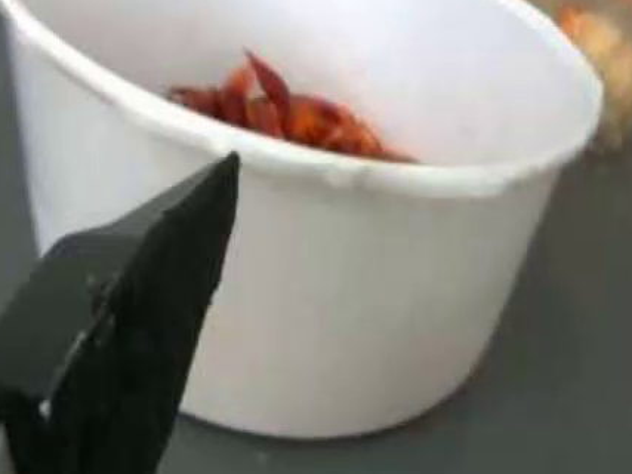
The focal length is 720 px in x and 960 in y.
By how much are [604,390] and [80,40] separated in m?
0.246

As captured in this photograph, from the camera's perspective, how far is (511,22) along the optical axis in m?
0.324

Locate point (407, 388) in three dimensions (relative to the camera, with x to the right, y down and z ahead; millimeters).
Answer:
(33, 40, 254)

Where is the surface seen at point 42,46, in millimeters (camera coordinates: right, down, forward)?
(-71, -38, 205)

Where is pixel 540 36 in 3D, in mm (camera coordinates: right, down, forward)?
(101, -67, 307)

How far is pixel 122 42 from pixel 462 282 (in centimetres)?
18.3

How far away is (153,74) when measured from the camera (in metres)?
0.349

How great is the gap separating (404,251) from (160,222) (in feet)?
0.373

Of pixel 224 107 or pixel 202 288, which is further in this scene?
pixel 224 107

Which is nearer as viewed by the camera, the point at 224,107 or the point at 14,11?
the point at 14,11

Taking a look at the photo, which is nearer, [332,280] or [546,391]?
[332,280]

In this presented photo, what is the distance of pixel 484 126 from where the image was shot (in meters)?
0.325

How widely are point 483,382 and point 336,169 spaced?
13.6cm

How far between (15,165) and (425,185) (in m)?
0.217

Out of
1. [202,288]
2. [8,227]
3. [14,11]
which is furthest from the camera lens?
[8,227]

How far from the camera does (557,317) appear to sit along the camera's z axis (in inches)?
13.12

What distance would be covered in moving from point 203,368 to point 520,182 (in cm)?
10.9

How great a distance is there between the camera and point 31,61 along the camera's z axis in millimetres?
221

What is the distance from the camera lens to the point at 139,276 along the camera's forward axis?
0.327 ft

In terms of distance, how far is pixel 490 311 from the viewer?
26.1 centimetres

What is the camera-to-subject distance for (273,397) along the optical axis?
9.52 inches

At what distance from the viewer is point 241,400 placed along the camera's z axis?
0.244 meters

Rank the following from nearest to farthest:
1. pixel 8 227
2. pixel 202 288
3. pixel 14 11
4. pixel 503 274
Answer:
pixel 202 288, pixel 14 11, pixel 503 274, pixel 8 227
